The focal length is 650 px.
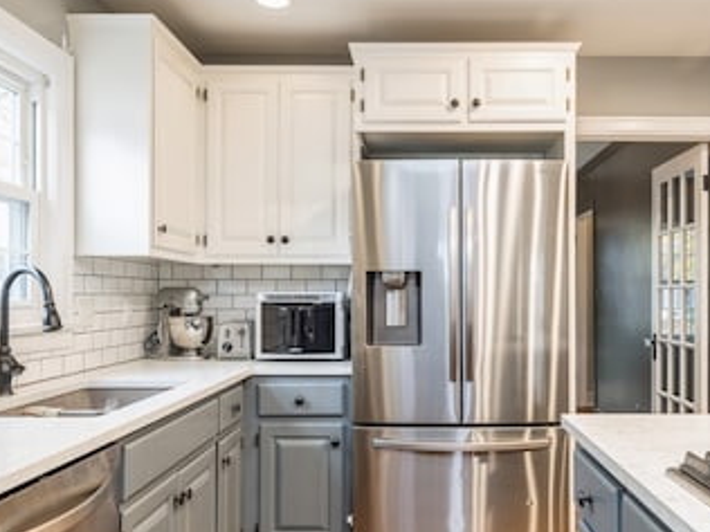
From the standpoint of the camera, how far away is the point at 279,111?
3.20 meters

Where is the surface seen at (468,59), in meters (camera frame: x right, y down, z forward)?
(0.50, -0.90, 2.85)

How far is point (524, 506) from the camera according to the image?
2642mm

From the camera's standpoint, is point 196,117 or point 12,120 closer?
point 12,120

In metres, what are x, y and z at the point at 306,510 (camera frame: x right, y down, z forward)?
(-0.20, 1.07, 2.87)

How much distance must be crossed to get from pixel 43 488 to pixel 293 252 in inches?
75.9

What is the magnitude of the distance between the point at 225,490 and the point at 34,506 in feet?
4.40

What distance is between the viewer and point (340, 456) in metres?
2.86

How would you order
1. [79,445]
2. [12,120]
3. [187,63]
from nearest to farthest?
1. [79,445]
2. [12,120]
3. [187,63]

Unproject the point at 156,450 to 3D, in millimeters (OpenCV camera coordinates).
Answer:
(-563, 531, 1930)

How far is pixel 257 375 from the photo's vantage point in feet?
9.47

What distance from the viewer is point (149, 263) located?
3352mm

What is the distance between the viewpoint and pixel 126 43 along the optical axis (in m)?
2.69

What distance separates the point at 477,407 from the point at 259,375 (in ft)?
3.12

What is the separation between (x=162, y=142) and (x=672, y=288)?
116 inches

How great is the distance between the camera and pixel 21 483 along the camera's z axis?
1.29m

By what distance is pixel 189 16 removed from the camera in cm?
307

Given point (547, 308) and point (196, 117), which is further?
point (196, 117)

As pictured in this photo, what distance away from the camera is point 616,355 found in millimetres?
5568

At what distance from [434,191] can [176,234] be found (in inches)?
44.3

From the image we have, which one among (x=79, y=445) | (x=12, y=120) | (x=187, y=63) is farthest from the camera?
(x=187, y=63)

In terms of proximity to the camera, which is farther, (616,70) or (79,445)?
(616,70)

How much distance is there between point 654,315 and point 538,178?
195 centimetres
